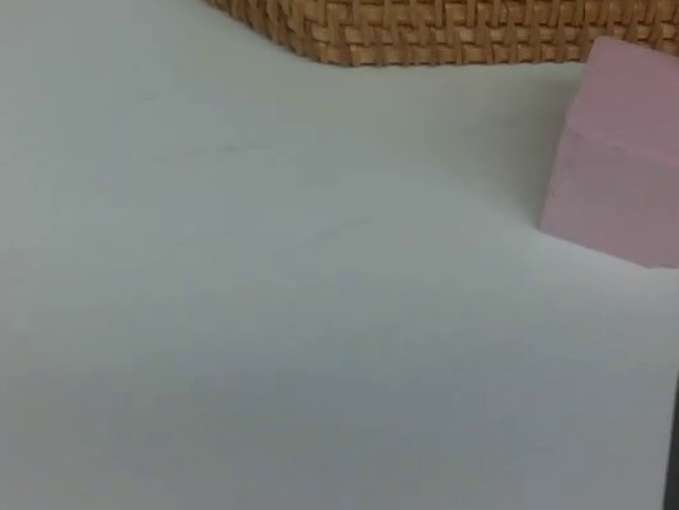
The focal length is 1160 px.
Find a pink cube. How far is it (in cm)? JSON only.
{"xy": [653, 107], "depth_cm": 25.2}
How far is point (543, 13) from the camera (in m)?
0.296
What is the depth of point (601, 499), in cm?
22.4
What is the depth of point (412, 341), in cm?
24.5
